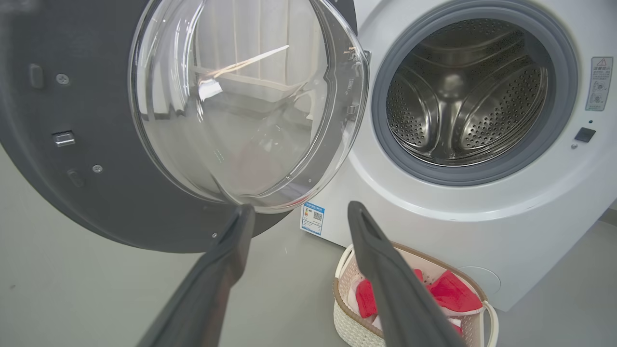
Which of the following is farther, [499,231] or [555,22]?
[499,231]

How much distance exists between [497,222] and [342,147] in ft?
1.260

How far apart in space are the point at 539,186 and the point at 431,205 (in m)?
0.201

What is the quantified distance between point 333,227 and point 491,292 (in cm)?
42.1

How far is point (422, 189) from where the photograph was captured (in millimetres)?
556

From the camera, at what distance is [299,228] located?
75.9cm

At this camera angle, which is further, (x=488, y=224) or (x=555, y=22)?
(x=488, y=224)

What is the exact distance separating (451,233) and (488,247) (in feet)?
0.250

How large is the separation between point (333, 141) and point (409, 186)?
287 millimetres

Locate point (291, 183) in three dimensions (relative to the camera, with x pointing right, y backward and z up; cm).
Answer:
(-2.7, -37.5, 0.2)

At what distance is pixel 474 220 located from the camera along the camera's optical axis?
511 mm

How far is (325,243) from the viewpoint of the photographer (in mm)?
726

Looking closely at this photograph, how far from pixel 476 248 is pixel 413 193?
18.6 cm

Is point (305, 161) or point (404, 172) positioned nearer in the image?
point (305, 161)

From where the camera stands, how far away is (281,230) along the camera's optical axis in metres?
0.742

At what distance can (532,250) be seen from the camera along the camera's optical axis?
46.5 centimetres

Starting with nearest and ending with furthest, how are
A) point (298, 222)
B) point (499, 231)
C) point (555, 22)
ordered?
point (555, 22) → point (499, 231) → point (298, 222)

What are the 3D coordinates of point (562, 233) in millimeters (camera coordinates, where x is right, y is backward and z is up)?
(483, -422, -92)

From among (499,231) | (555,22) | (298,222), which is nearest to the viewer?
(555,22)

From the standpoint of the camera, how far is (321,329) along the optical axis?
52.2 centimetres

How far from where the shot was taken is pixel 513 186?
1.494 feet

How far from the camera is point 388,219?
641 mm

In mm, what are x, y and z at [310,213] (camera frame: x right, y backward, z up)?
(5, -689, -85)
